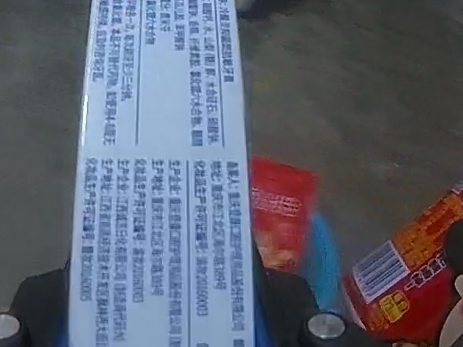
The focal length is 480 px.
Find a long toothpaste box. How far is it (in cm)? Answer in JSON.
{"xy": [164, 168], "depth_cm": 9.3}
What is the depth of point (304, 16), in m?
1.378
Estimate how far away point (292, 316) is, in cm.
8.3
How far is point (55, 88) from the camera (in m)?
0.997
